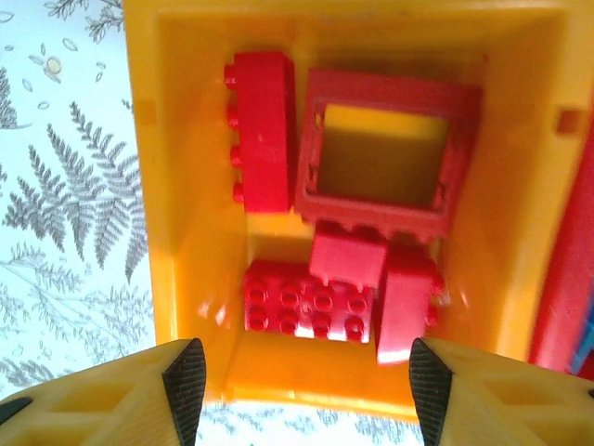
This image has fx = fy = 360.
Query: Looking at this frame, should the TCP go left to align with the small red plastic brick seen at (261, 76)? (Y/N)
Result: Y
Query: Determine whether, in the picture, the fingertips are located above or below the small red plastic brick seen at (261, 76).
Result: below
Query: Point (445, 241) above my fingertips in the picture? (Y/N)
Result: Y
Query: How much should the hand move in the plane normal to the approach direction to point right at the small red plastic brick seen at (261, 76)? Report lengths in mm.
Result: left: 17 mm, then up: 62 mm
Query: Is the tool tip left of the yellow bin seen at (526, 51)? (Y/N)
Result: Y
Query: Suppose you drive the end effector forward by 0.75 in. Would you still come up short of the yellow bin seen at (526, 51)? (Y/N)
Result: Y
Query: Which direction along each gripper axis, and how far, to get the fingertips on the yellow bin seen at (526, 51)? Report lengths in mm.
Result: right: 60 mm, then up: 71 mm, then forward: 39 mm
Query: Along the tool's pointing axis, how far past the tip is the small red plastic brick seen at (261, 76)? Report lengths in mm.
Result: about 76 mm
